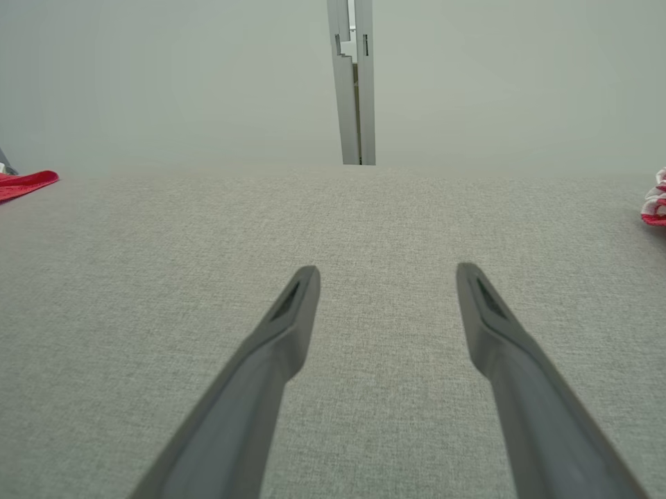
Question: i need the depth for the surface at (62, 476)
Give it in centimetres. No need to be exact.
Answer: 18 cm.

Question: i need the depth for the surface at (22, 266)
Give it in centimetres. No need to be exact.
Answer: 32 cm.

Question: i need the depth for the surface at (418, 385)
Give it in centimetres. No need to be exact.
Answer: 19 cm.

Question: i need the depth for the surface at (57, 247)
Give it in centimetres. No need to be exact.
Answer: 34 cm.

Question: i need the depth for the surface at (584, 52)
Give it in centimetres. No need to be exact.
Answer: 55 cm.

Question: i need the depth for the surface at (495, 95)
Give it in centimetres. No need to be exact.
Answer: 63 cm.

Question: Based on this photo, what's the distance between the surface at (495, 95) and the surface at (57, 247) (centimetres)? No need to be exact.
Answer: 71 cm.

Question: What's the length of the vector from the surface at (62, 476) to the surface at (131, 97) (centimetres)? No need to be exact.
Answer: 85 cm.

